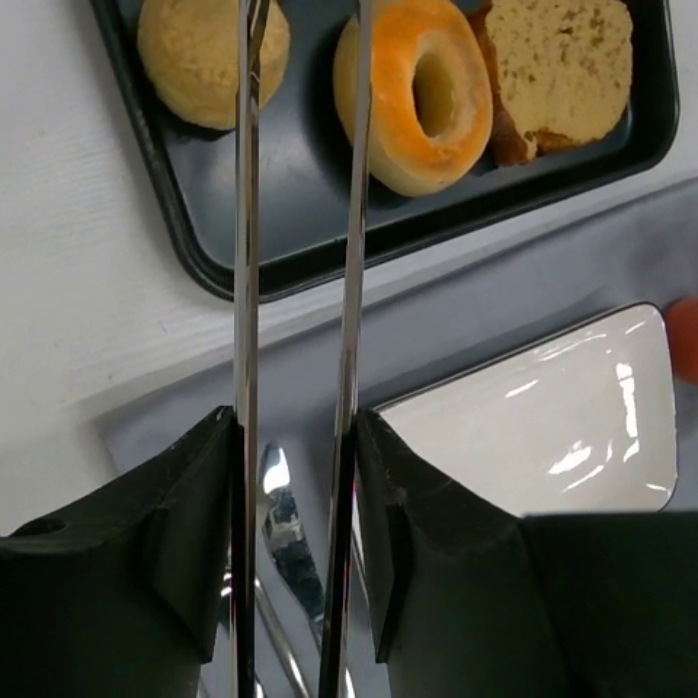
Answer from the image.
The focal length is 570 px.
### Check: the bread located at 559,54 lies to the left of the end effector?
no

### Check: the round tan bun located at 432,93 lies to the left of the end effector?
no

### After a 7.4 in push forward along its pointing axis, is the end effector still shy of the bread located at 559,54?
yes

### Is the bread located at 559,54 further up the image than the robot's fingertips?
yes

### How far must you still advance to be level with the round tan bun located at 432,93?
20.7 cm

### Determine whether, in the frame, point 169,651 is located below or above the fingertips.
below

